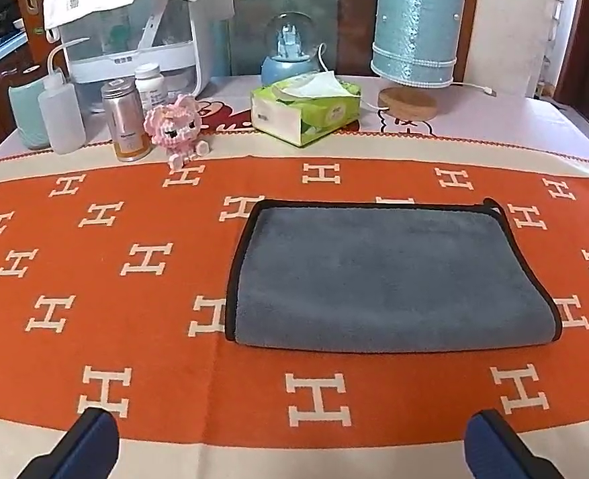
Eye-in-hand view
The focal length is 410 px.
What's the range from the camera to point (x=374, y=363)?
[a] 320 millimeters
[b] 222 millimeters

a

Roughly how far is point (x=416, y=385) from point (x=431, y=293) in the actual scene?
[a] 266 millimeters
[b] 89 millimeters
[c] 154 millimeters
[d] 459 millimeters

b

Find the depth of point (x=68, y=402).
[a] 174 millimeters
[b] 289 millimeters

b

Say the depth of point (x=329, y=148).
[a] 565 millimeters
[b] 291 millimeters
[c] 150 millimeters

a

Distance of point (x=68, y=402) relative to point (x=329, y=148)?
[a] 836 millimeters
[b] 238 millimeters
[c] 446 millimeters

c

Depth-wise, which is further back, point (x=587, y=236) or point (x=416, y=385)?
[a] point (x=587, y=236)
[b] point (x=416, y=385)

a

